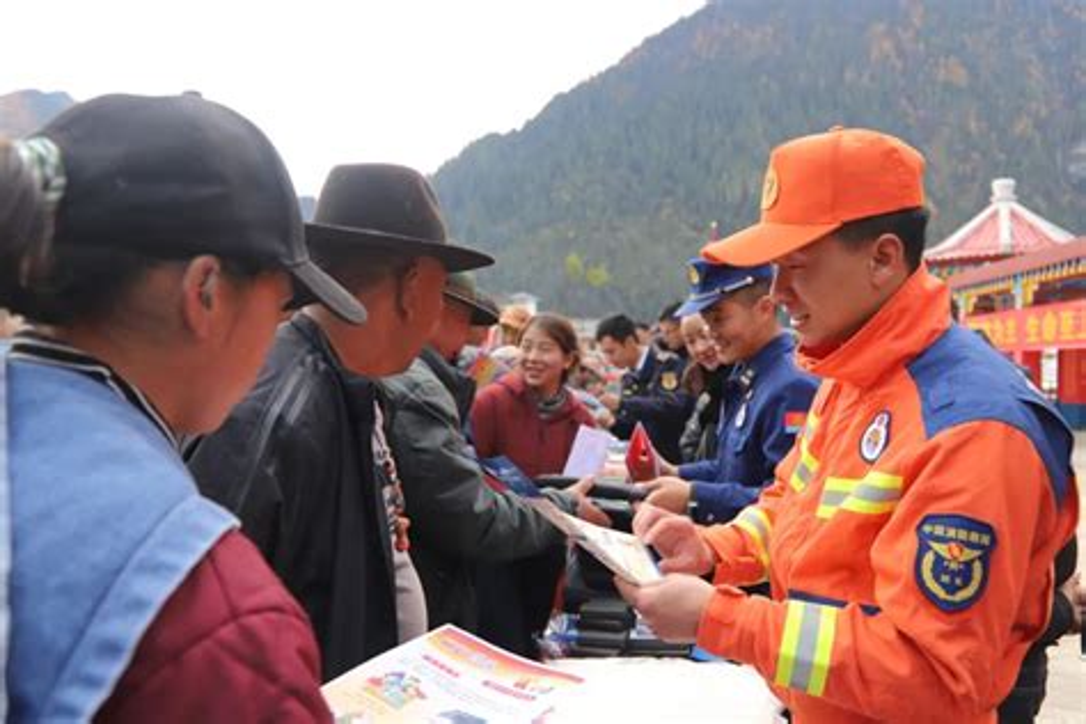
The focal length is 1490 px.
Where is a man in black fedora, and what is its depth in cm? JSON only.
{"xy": [335, 418], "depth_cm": 198.2}
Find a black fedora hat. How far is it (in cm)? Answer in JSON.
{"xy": [386, 216], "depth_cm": 212.5}
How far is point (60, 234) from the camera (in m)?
1.325
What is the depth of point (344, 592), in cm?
192.3
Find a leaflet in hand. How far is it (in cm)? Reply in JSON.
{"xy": [603, 544], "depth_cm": 205.2}
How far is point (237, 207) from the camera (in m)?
1.372
